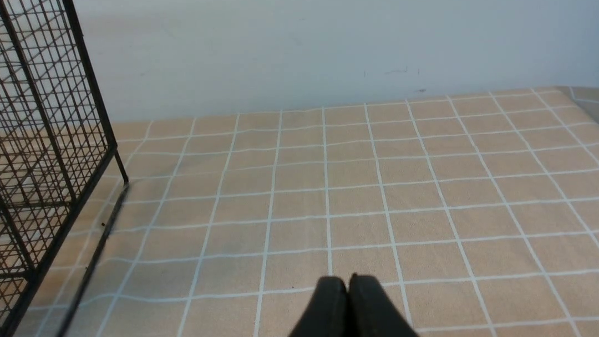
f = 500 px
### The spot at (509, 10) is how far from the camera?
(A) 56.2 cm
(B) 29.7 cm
(A) 56.2 cm

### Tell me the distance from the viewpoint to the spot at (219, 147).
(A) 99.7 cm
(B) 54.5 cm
(B) 54.5 cm

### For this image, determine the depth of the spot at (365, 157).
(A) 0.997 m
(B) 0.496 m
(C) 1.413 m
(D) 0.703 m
(B) 0.496 m

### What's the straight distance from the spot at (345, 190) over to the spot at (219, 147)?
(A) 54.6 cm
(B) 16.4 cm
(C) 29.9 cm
(B) 16.4 cm

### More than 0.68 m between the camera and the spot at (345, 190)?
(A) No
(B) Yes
(A) No

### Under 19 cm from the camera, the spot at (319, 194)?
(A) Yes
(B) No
(B) No

